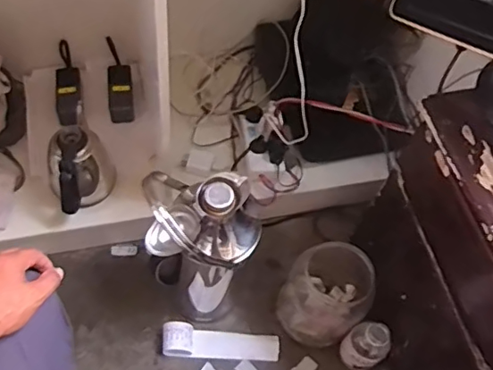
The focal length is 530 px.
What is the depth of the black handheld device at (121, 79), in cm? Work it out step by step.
Edge pixels: (109, 36), (115, 123)
Real span ≈ 19.9 cm
Span in the image = √((115 − 109)² + (123 − 36)²) = 87 px
Distance from the camera = focal length × real span ÷ span in the image = 530 × 19.9 ÷ 87 = 121.2 cm
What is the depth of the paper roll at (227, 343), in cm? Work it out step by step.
Edge pixels: (161, 338), (279, 347)
Real span ≈ 23.6 cm
Span in the image = √((279 − 161)² + (347 − 338)²) = 118 px
Distance from the camera = focal length × real span ÷ span in the image = 530 × 23.6 ÷ 118 = 106.0 cm
